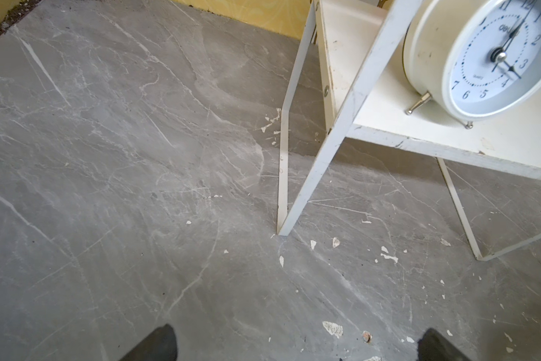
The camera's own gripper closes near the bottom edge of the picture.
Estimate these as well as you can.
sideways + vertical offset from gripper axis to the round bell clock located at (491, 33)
right by 0.117m, then up by 0.102m
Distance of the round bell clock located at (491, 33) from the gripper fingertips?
roughly 0.190m
